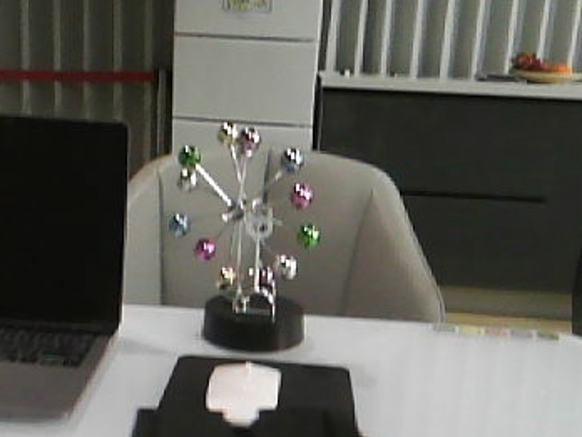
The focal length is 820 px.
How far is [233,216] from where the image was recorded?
0.82 metres

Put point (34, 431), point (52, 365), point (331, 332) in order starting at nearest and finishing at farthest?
point (34, 431)
point (52, 365)
point (331, 332)

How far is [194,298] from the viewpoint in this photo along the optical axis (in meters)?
1.06

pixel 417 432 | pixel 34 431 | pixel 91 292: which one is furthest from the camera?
pixel 91 292

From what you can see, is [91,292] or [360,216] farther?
[360,216]

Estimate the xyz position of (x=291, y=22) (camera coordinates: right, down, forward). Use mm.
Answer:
(1, -750, 3203)

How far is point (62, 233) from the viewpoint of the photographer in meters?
0.82

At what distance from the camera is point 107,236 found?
0.82 meters

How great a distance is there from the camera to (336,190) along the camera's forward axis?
3.506 ft

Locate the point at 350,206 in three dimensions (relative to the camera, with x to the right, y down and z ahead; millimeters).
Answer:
(75, -15, 1063)

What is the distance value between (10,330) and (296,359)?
0.28 metres

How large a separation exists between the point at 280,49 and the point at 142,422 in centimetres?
318.9

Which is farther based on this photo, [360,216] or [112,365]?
[360,216]

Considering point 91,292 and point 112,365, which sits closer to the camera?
point 112,365

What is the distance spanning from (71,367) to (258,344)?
0.19m

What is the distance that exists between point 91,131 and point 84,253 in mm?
123

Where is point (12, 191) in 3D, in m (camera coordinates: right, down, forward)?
(-0.280, -0.027, 0.812)

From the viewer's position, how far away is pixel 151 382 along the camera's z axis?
714mm

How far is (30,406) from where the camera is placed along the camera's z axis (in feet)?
2.06

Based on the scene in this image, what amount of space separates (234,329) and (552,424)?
0.30m

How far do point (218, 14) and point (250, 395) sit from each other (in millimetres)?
2745

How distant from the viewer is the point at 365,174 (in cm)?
108.7

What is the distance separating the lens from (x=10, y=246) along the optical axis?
0.81 m
